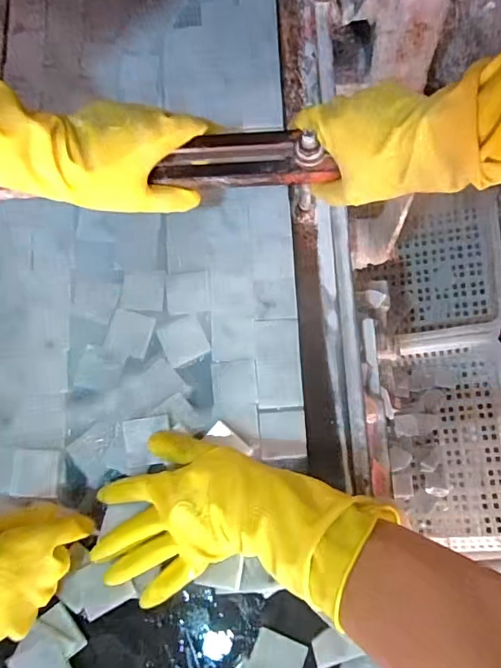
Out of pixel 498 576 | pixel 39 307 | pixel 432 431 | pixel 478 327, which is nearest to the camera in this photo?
pixel 498 576

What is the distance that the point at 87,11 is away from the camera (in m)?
0.66

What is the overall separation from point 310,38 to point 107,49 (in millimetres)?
261

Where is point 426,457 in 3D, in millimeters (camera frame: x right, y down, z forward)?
(395, 278, 1022)

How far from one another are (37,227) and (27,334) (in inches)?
4.83

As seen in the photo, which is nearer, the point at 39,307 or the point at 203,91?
the point at 39,307

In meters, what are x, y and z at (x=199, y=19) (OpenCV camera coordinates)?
(-0.064, -0.410, 0.657)

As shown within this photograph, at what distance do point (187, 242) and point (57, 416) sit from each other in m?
0.24

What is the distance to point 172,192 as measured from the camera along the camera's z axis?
0.47 m

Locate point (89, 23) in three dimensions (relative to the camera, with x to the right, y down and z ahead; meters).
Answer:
(-0.205, -0.399, 0.657)

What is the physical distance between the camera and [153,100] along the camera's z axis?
62.5 centimetres

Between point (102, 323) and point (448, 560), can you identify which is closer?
point (448, 560)

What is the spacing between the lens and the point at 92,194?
17.06 inches

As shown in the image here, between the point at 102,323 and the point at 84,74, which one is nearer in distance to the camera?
the point at 102,323

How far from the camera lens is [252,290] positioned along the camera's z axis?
1.801 ft

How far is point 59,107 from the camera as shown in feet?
2.06

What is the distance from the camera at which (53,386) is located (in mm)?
535

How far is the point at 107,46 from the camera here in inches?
25.49

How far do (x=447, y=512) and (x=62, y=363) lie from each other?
2.767ft

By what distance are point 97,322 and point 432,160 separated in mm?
382

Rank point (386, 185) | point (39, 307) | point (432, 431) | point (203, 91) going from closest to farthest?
point (386, 185), point (39, 307), point (203, 91), point (432, 431)

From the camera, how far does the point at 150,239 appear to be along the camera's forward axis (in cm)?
56.6

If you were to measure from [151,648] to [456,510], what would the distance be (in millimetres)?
751
